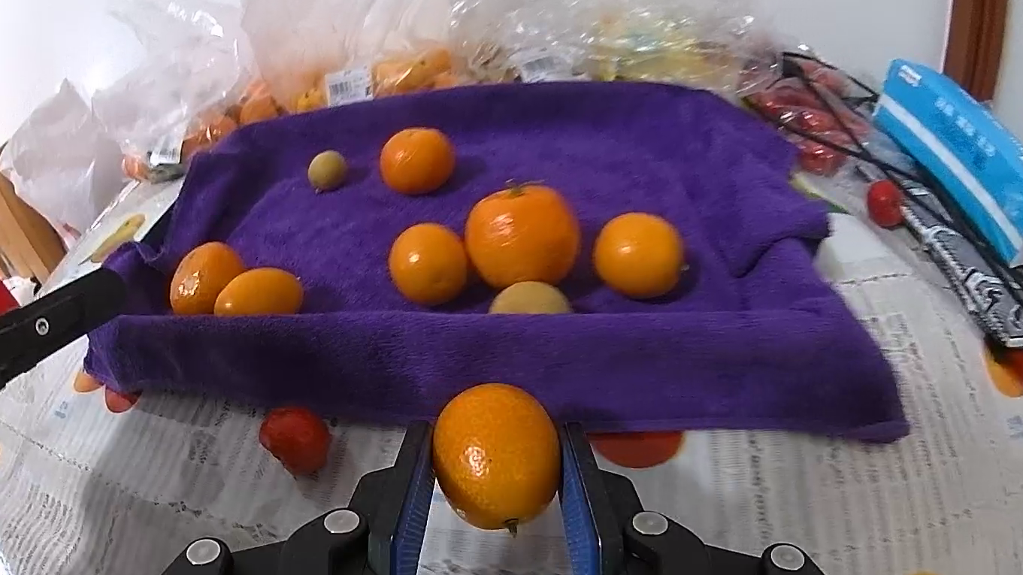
After an up-down flip of the picture, where would the orange at (x=497, y=455) sit relative to the small red fruit at (x=296, y=440): left or right? Answer in JSON.
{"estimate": "right"}

Panning a tight window horizontally from the small red fruit at (x=296, y=440) toward the orange at (x=497, y=455): is that a pan to the left or right? Answer in JSON.
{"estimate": "right"}

